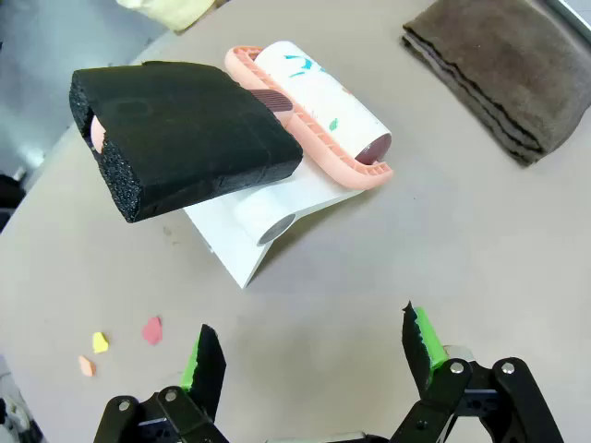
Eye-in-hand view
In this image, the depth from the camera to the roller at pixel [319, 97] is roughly 8 inches.
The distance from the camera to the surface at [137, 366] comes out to 10 inches.
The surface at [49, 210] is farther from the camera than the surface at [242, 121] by 6 inches.
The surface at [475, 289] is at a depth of 9 inches.
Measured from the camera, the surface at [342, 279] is 9 inches away.
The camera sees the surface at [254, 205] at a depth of 6 inches.
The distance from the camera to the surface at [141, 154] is 4 inches.
